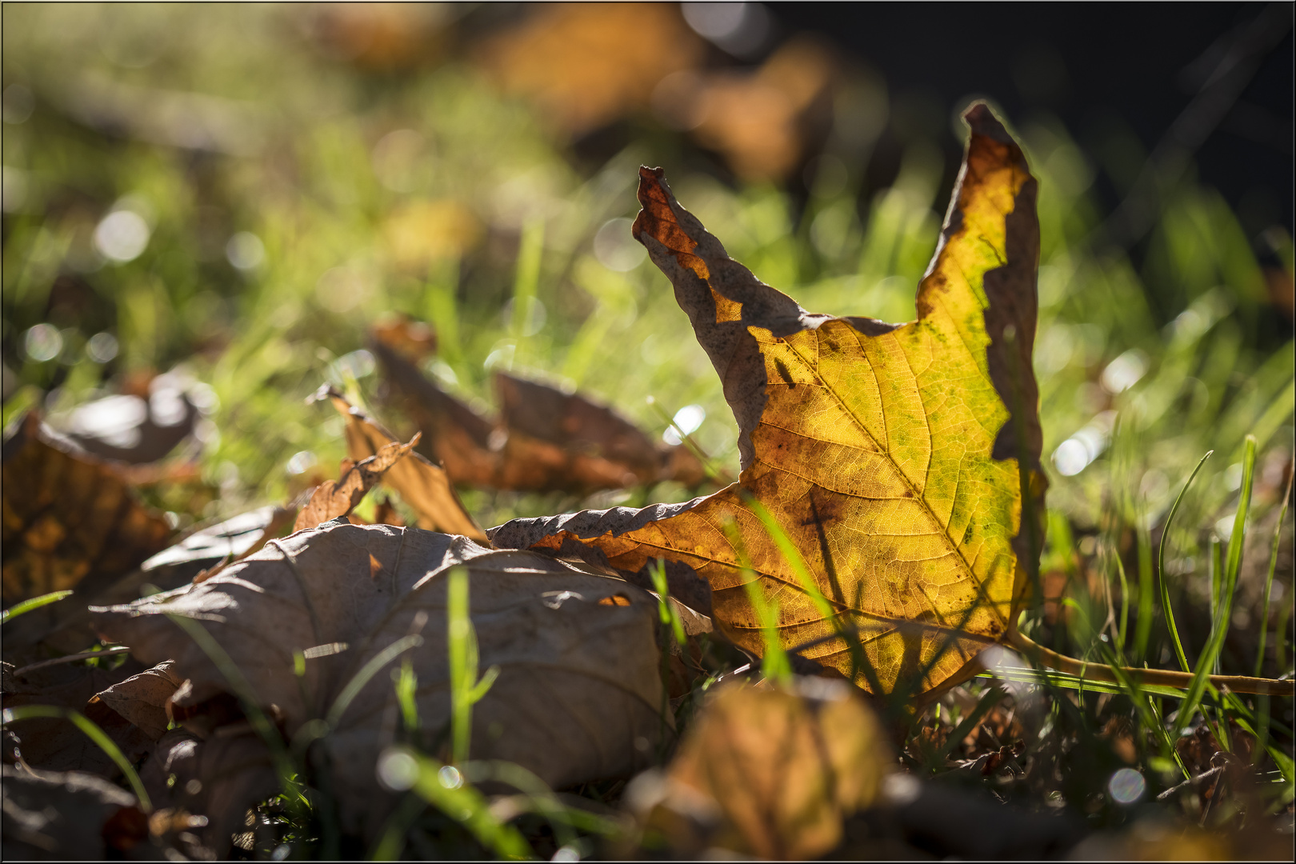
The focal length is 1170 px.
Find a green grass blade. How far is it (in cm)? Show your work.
Position in the image: (1224, 594)
Edge pixels: (1185, 728), (1254, 441)
Apparent size = sqrt((1254 - 1185)^2 + (728 - 441)^2) = 295 px
True size ≈ 5.2 cm
Depth = focal length * true size / apparent size = 1170 * 5.2 / 295 = 20.6 cm
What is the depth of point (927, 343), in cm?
21.3
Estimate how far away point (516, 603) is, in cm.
20.6
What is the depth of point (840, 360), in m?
0.21
